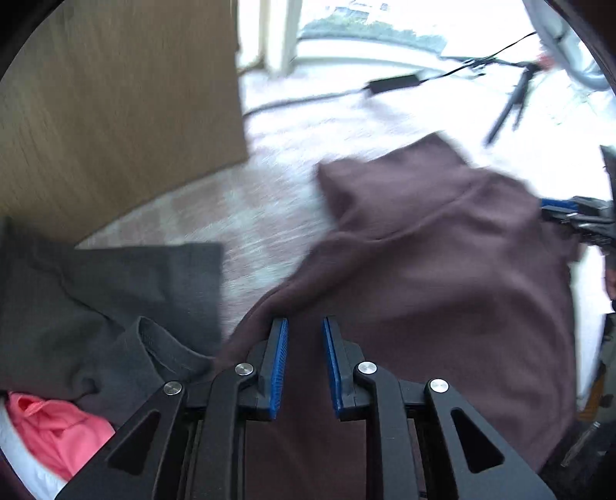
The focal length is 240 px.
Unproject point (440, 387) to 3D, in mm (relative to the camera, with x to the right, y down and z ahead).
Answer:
(46, 44, 63)

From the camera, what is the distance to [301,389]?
12.2cm

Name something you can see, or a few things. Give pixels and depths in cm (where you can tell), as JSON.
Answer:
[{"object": "brown garment", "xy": [443, 277], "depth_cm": 14.5}, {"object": "dark grey garment", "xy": [104, 308]}, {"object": "wooden panel", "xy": [116, 115]}, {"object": "coral pink garment", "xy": [54, 431]}]

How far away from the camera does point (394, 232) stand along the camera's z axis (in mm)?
157

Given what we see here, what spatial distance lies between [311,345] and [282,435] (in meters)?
0.058

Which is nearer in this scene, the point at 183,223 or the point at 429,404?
the point at 429,404

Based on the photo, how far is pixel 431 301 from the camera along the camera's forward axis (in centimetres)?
13.7

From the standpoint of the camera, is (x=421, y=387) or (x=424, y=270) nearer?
(x=421, y=387)

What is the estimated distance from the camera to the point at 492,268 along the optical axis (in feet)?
0.486

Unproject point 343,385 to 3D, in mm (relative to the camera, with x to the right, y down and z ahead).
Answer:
(13, 44, 73)

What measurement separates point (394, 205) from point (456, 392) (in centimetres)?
13.9

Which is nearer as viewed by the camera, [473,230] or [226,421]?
[226,421]

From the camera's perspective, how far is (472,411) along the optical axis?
0.050 metres

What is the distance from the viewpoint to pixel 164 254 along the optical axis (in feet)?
0.566

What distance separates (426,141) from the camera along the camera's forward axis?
0.754 ft

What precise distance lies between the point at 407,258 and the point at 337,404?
0.116m

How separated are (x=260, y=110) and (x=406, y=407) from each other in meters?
0.316

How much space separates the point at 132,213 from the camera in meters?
0.189
